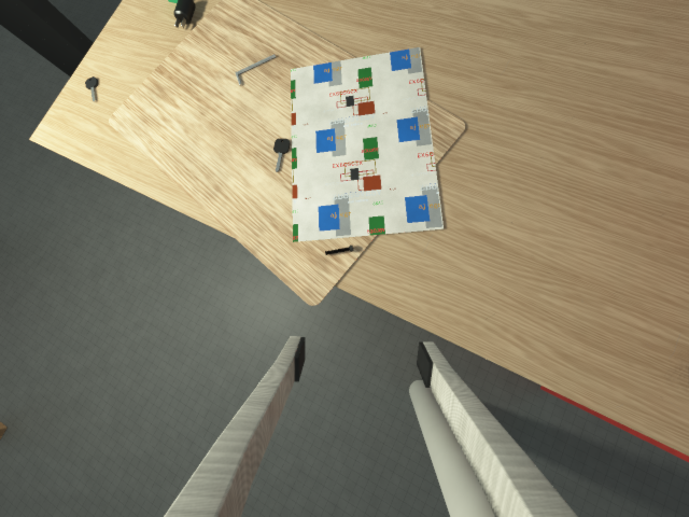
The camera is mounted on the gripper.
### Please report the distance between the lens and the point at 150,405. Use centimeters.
Approximately 121.0 cm.

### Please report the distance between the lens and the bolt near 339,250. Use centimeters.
Approximately 36.3 cm.

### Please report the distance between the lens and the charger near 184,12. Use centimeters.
Approximately 47.6 cm.

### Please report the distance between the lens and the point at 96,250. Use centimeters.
Approximately 140.9 cm.

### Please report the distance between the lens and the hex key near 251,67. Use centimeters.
Approximately 44.8 cm.

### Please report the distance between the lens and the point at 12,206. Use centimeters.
Approximately 154.6 cm.

